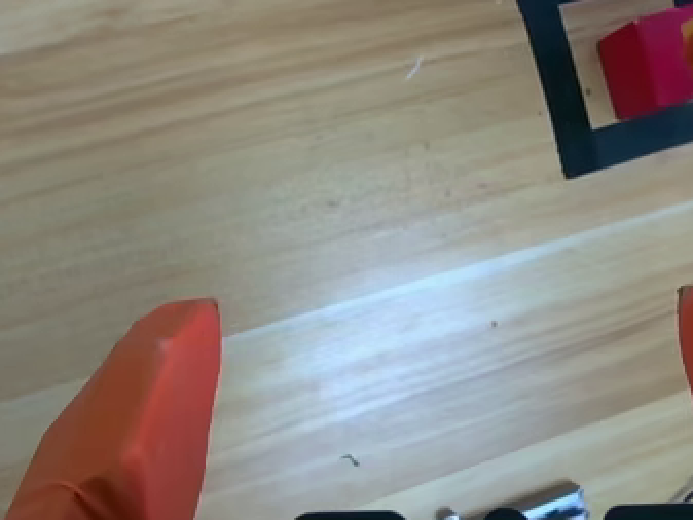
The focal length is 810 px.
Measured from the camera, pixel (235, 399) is 0.360 meters away.
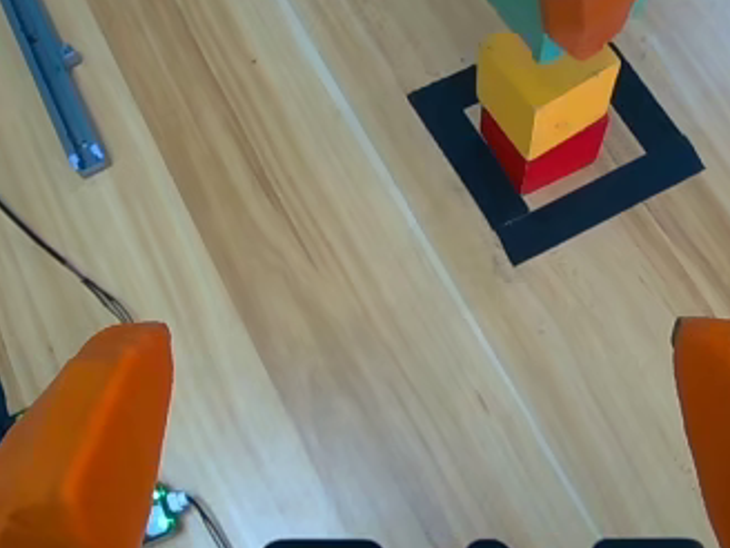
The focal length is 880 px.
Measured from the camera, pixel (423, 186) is 0.410 meters away.
